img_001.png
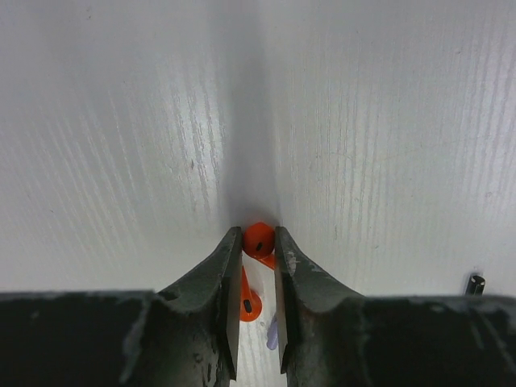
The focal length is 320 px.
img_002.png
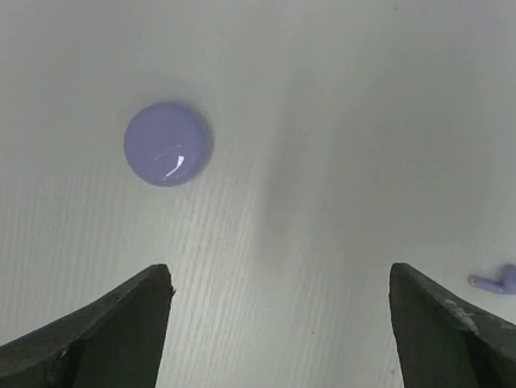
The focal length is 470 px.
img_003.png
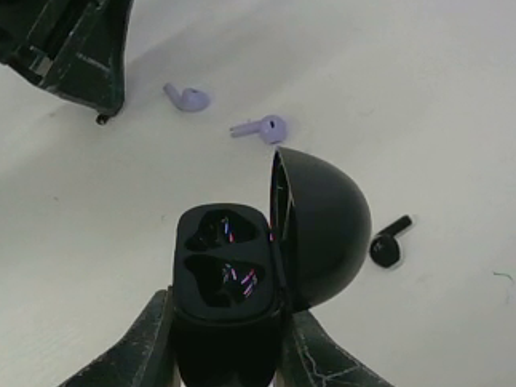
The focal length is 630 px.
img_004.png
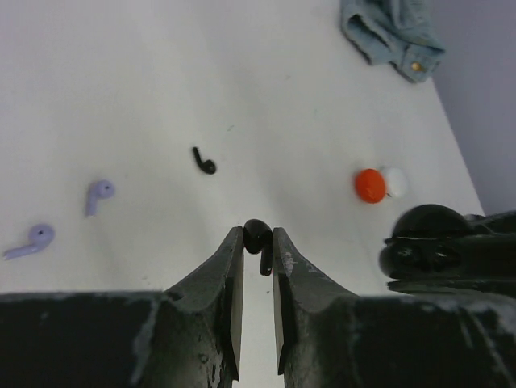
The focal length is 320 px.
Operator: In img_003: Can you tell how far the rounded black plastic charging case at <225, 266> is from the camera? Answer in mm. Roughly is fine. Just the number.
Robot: 124
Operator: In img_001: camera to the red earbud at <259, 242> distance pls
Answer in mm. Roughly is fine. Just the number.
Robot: 142
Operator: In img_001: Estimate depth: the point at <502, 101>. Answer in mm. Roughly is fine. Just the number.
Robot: 120
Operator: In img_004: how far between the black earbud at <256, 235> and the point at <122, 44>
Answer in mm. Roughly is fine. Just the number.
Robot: 266
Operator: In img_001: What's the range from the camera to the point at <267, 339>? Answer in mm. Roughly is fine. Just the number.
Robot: 178
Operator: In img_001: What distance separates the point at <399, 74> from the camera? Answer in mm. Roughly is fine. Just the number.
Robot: 117
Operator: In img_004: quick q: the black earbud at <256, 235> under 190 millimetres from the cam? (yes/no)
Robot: Yes.
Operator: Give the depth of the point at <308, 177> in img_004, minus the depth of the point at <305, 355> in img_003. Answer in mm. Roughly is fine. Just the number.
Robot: 290
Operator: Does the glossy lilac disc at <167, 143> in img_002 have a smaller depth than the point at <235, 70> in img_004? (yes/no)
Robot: Yes.
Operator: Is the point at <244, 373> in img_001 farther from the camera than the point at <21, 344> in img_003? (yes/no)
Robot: No.
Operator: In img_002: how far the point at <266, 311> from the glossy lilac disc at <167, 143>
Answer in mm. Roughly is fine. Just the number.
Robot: 120
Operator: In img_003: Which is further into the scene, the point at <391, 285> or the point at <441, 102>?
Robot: point at <441, 102>
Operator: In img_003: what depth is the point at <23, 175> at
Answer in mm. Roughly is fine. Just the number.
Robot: 373
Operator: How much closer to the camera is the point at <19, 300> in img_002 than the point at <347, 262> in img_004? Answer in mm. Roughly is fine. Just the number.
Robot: 86
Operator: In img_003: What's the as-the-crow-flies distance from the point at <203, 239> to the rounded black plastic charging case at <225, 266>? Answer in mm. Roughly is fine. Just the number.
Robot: 14
